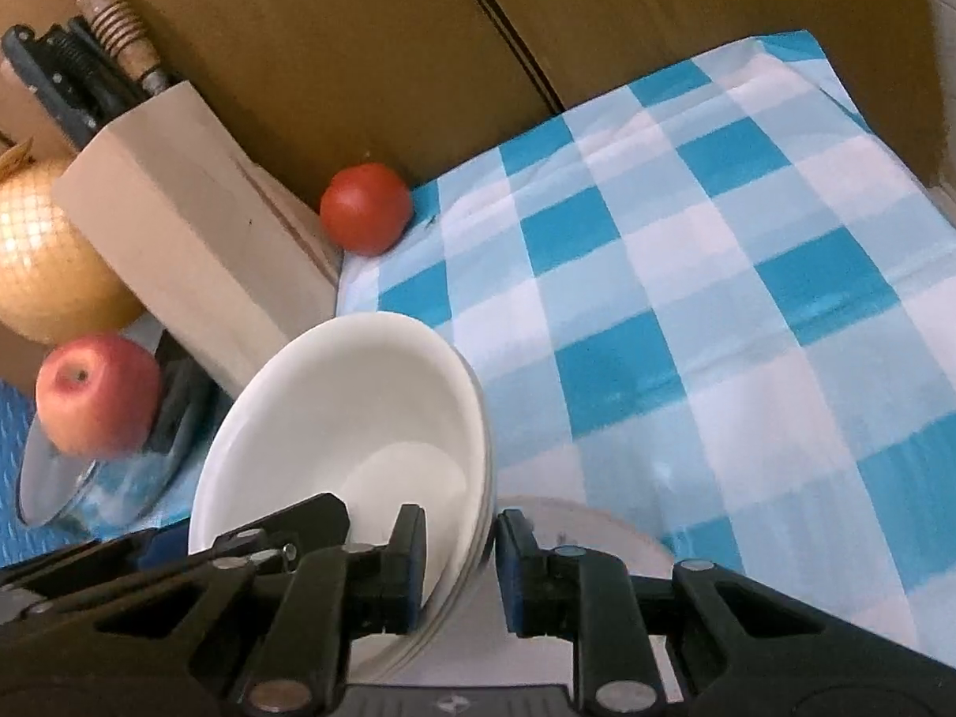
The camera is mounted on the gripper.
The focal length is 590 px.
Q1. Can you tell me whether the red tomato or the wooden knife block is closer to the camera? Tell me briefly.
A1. The wooden knife block is in front.

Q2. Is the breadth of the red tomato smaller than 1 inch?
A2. no

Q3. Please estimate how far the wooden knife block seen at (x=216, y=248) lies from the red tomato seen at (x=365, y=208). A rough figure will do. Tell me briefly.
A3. ~4 inches

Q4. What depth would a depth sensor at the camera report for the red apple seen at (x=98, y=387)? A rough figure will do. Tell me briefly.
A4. It's roughly 12 inches from the lens.

